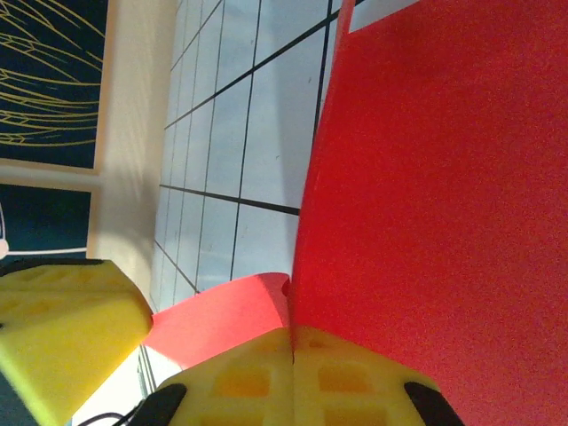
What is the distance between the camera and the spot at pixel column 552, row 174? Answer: About 8.7 cm.
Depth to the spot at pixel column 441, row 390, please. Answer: About 10.8 cm.
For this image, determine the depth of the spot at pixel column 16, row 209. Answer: About 59.5 cm.
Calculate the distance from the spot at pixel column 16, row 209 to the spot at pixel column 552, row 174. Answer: About 73.1 cm.
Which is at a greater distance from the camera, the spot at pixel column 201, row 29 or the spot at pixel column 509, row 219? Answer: The spot at pixel column 201, row 29.
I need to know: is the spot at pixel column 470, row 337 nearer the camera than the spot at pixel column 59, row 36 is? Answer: Yes.
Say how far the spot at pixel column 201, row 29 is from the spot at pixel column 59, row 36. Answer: About 34.5 cm.
